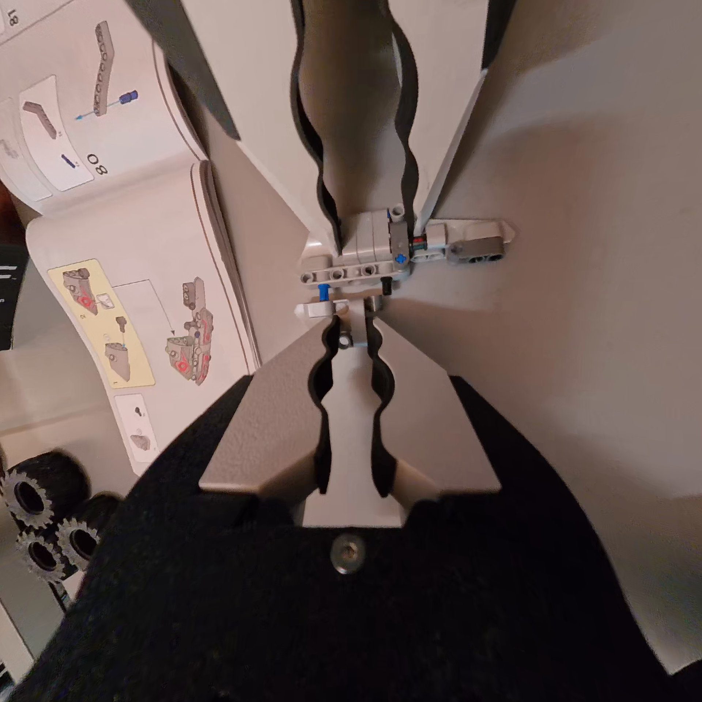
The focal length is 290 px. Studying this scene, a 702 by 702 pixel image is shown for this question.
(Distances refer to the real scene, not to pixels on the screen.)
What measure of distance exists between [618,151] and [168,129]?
0.684ft

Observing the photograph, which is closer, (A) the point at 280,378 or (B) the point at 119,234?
(A) the point at 280,378

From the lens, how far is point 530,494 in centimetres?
6.3

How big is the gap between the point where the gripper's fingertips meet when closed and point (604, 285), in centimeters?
11.8

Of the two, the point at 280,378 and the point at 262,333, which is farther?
the point at 262,333

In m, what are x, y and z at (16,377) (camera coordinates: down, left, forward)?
(0.021, 0.268, 0.236)

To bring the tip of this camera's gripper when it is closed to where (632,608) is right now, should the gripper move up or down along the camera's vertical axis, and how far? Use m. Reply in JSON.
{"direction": "down", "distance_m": 0.159}

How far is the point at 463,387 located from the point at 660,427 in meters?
0.13

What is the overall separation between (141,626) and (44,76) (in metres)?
0.26

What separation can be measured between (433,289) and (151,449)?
0.23 metres

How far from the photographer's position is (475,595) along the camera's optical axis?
45mm

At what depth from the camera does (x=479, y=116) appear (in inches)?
5.14

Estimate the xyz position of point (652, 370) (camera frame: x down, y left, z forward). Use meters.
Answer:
(0.009, -0.141, 0.138)

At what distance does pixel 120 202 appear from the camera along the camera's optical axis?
167 mm

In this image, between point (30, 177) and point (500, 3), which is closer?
point (500, 3)

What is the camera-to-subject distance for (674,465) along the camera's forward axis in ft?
0.47

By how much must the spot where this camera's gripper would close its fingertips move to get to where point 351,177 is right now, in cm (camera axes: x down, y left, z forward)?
(-7.2, 0.0, -0.5)

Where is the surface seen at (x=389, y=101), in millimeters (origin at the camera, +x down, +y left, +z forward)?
(-116, -18, 137)

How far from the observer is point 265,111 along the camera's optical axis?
0.09 meters

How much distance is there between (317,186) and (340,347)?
0.07 metres

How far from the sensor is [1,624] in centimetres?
33.6

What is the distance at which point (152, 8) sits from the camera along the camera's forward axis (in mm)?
68

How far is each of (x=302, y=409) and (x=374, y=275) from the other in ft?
0.27

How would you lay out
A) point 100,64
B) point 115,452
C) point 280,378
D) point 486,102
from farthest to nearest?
point 115,452, point 100,64, point 486,102, point 280,378

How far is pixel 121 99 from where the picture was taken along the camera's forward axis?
14.7 cm

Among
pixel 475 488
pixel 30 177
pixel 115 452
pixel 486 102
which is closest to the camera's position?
pixel 475 488

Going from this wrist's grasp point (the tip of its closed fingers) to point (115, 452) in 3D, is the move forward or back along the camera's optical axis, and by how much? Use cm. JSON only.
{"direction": "forward", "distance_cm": 7.8}
